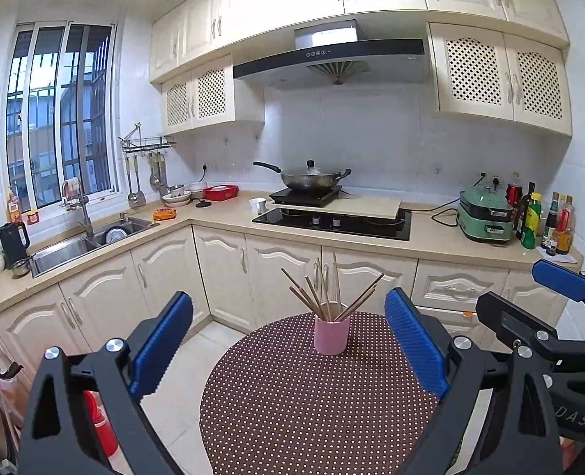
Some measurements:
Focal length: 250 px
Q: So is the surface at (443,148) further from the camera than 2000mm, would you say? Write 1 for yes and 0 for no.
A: 0
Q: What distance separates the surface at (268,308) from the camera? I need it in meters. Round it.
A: 1.31m
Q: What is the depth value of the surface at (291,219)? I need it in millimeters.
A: 1247mm
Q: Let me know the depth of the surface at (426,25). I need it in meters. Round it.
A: 0.69m
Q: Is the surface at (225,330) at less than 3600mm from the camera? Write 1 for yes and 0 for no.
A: 1
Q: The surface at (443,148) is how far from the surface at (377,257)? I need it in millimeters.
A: 746mm
